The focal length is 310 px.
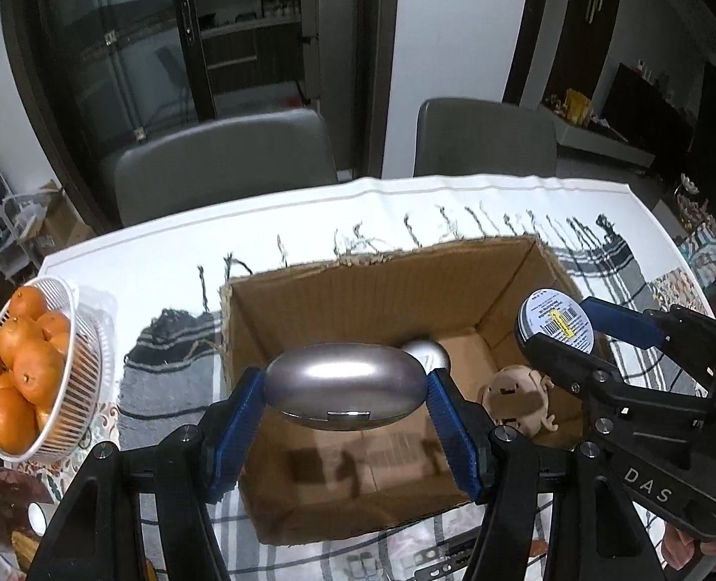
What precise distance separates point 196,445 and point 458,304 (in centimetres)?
24.0

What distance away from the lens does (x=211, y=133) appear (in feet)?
1.261

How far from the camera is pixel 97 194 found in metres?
1.122

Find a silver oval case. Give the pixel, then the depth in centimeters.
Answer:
(344, 385), 9.6 centimeters

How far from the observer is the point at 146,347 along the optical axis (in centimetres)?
28.6

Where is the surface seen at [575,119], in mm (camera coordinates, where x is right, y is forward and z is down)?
(1754, 1724, -1369)

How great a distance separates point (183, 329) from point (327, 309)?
0.198 m

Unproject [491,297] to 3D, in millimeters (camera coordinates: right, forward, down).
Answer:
(125, 270, 6)

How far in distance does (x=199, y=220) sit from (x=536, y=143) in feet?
2.200

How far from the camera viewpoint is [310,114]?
15.75 inches

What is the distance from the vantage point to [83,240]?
41.73 inches

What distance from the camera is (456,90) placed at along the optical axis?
3.646 feet

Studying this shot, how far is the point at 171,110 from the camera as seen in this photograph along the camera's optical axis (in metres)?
0.970

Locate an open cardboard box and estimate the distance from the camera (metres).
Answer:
(374,300), 0.221 metres

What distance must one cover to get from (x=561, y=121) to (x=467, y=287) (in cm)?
251.5

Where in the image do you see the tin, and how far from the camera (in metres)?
(555,320), 0.139 metres

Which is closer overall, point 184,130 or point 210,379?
point 210,379

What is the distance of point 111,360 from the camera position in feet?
0.919

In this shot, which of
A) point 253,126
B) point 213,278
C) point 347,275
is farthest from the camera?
point 253,126

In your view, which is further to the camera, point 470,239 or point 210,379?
point 210,379
